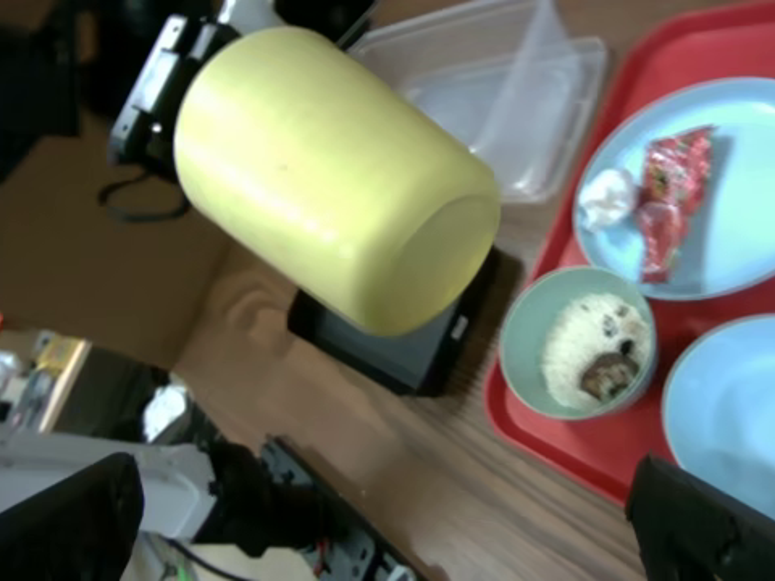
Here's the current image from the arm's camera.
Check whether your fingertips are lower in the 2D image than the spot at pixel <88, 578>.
No.
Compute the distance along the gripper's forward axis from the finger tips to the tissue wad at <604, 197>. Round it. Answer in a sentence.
The tissue wad at <604, 197> is 14 inches ahead.
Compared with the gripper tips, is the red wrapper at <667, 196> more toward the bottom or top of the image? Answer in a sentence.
The red wrapper at <667, 196> is nearer the top of the image than the gripper tips.
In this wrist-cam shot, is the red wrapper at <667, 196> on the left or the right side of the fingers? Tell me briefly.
Should be right.
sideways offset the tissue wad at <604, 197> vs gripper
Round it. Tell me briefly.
From here, 7 inches to the right.
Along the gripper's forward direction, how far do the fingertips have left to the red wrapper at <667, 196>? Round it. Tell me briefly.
13 inches from the fingertips.
